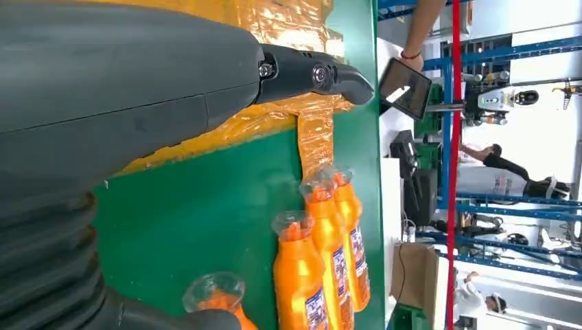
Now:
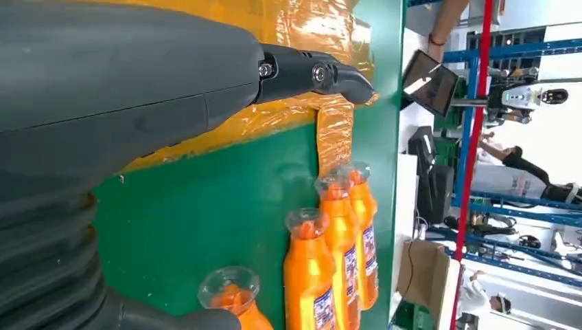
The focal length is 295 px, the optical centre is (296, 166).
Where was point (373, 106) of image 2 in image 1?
[352, 111]
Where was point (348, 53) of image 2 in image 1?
hidden
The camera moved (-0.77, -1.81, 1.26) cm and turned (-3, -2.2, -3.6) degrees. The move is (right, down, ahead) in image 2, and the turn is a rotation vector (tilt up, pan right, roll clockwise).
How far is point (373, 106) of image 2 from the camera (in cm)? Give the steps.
In image 1: (352, 111)
Lens distortion: small
Corrected for the turn = (352, 111) rotated by (3, 2.2, 3.6) degrees = (368, 98)
Parallax in y = 98 - 106 = -8 px, too small to triangulate
Depth by eye ≈ 69.5 cm
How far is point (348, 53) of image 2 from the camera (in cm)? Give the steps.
In image 1: hidden, so can't triangulate
Depth by eye ≈ 55.3 cm
